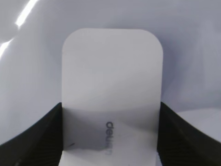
### Give me the direct distance from the eraser at [112, 79] to the spot at pixel [118, 85]. Report lengths in mm.
5

### I'd like the distance from the camera to the eraser at [112, 79]. Report lengths in mm.
103

### What depth would a depth sensor at the camera report for the spot at pixel [64, 139], in mm?
108

